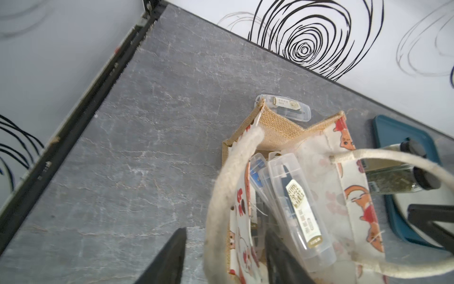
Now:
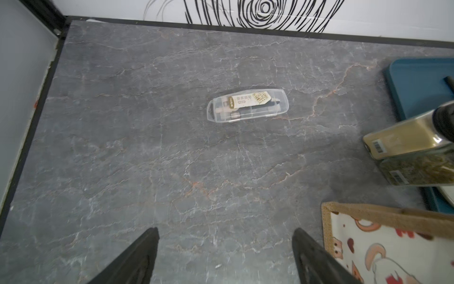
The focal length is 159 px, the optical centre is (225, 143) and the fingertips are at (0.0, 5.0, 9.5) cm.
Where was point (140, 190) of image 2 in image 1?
[198, 137]
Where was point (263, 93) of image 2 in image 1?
[295, 102]
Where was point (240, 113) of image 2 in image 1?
[278, 110]
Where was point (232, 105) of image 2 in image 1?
[274, 102]
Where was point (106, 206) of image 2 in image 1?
[170, 140]
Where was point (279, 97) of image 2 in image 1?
[305, 110]
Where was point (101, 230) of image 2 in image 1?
[163, 156]
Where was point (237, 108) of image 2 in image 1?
[277, 106]
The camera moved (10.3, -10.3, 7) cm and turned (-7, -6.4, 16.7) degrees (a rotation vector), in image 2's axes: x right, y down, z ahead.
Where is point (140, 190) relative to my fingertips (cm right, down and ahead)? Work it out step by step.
In image 1: (198, 137)
Lens distortion: small
Without the rotation = (198, 137) rotated by (7, 6.4, -16.7) degrees = (212, 123)
Disparity in x = 212 - 140 = 72 px
Pixels from centre = 212 - 225 = -13 px
Depth = (focal length × move right - pixels from centre × move ahead) / disparity = (159 × 10.3 - (-13) × 7) / 72 = (1637.7 - (-91)) / 72 = 1728.7 / 72 = 24.0 cm
Right of the camera ≈ -12.8 cm
Down from the camera ≈ 6.6 cm
Offset = (right, down, depth) - fingertips = (-12.8, 6.6, 24.0) - (0.0, 5.0, 9.5) = (-12.8, 1.6, 14.5) cm
Between the fingers? no
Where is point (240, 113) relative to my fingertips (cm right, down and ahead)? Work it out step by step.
In image 1: (278, 110)
Lens distortion: small
Without the rotation = (278, 110) rotated by (7, 6.4, -16.7) degrees = (285, 70)
Disparity in x = 285 - 240 = 45 px
Pixels from centre = 285 - 225 = 60 px
Depth = (focal length × move right - pixels from centre × move ahead) / disparity = (159 × 10.3 - 60 × 7) / 45 = (1637.7 - 420) / 45 = 1217.7 / 45 = 27.1 cm
Right of the camera ≈ 2.5 cm
Down from the camera ≈ -4.9 cm
Offset = (right, down, depth) - fingertips = (2.5, -4.9, 27.1) - (0.0, 5.0, 9.5) = (2.5, -9.9, 17.6) cm
Between the fingers? no
